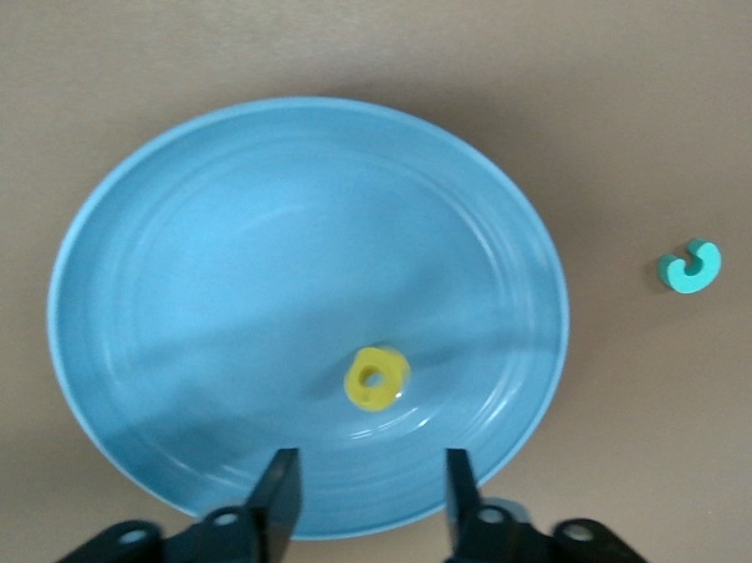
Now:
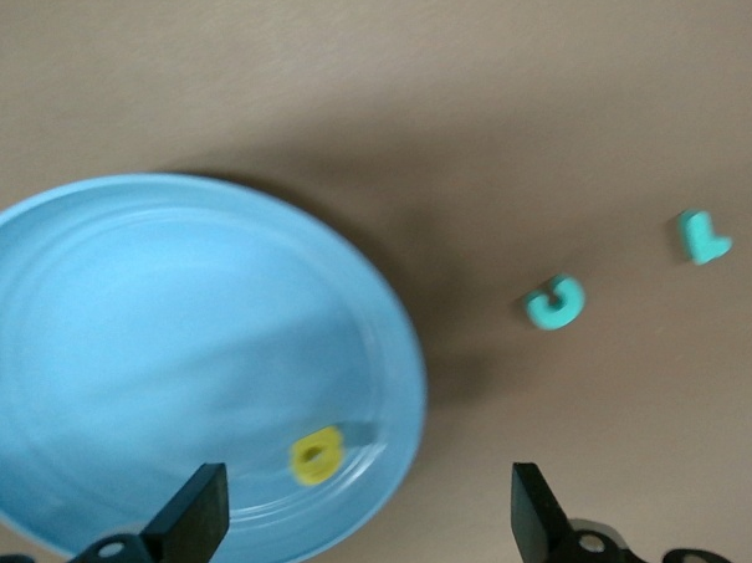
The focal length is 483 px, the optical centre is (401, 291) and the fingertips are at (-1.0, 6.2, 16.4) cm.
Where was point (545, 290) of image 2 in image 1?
[682, 253]
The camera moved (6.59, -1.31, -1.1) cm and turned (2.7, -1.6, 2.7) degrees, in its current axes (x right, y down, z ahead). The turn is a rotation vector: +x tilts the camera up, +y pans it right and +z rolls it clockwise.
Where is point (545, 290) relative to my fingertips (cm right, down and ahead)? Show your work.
Same point in image 1: (682, 253)
Lens distortion: small
Corrected for the turn = (682, 253) rotated by (-2.7, 1.6, -2.7) degrees = (698, 262)
Shift in x = 698 − 545 = 153 px
Pixels from centre = 698 − 401 = 297 px
Depth = (focal length × move right − pixels from centre × move ahead) ÷ shift = (483 × 6.59 − 297 × (-1.1)) ÷ 153 = (3182.97 − (-326.7)) ÷ 153 = 3509.67 ÷ 153 = 22.9 cm
Right of the camera = (x − centre x) × depth ÷ focal length = (545 − 401) × 22.9 ÷ 483 = 6.8 cm
Down from the camera = (y − centre y) × depth ÷ focal length = (290 − 291) × 22.9 ÷ 483 = 0.0 cm
Offset = (right, down, depth) − fingertips = (6.8, 0.0, 22.9) − (-1.0, 6.2, 16.4) = (7.8, -6.2, 6.5) cm
Would closing now pinch that exact spot? no
